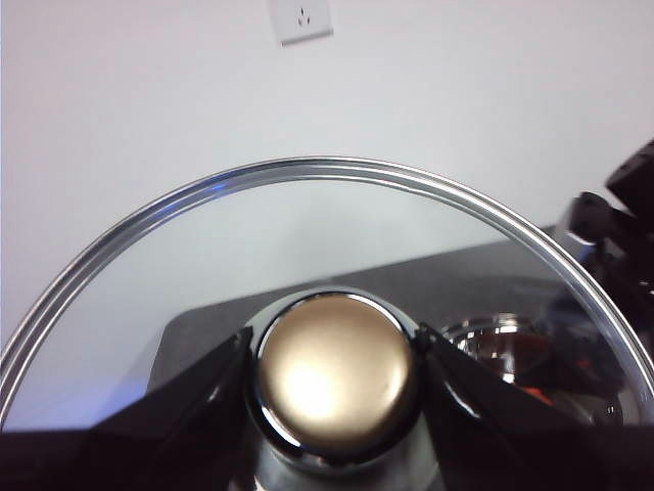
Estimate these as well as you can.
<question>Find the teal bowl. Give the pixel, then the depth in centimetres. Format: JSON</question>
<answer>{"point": null, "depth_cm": null}</answer>
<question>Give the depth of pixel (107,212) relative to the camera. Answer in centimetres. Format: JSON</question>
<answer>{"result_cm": 81.7}</answer>
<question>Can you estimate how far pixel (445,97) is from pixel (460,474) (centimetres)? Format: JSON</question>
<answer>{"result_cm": 78.3}</answer>
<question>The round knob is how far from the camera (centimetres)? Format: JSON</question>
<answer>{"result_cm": 10.8}</answer>
